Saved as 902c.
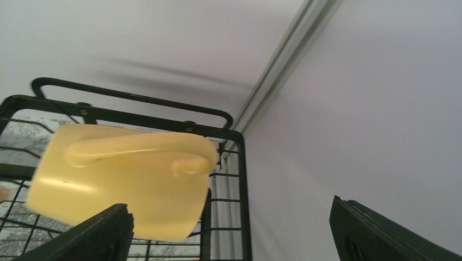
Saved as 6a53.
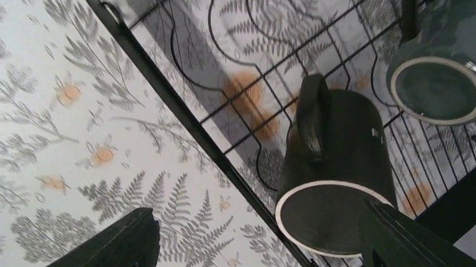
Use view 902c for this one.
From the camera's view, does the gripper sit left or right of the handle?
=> right
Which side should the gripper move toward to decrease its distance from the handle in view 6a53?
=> right
